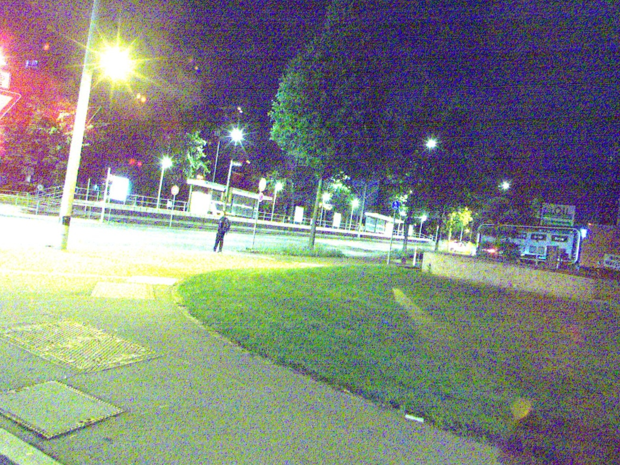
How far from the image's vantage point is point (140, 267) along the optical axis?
1101 centimetres

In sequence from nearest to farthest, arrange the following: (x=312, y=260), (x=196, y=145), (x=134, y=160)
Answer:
(x=312, y=260) < (x=196, y=145) < (x=134, y=160)

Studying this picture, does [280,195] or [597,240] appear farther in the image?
[280,195]

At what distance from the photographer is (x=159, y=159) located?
53974 mm

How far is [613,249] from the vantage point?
56.3m

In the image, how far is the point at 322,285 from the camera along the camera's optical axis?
7.84 metres

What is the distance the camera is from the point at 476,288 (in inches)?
279

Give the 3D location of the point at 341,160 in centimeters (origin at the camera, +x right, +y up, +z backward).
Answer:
(152, 339, -2313)

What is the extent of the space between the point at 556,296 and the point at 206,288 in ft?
18.3

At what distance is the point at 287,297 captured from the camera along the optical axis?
7.28m

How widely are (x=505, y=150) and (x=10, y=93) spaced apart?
61363 millimetres

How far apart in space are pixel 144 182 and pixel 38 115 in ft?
47.5

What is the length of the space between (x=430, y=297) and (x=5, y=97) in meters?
8.51

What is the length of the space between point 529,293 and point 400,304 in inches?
80.7

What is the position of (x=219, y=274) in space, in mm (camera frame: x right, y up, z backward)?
(-2082, -913, -10744)

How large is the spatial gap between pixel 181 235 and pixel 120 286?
19644 millimetres

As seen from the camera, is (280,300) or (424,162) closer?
(280,300)

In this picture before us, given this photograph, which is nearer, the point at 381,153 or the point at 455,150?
the point at 381,153

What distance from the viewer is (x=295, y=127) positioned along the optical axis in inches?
953

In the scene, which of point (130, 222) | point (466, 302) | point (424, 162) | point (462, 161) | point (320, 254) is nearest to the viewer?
point (466, 302)

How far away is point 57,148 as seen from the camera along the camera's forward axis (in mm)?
45219

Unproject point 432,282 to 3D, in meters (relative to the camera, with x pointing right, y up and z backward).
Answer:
(1.92, -0.75, -7.47)

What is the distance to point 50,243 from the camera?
52.1 feet
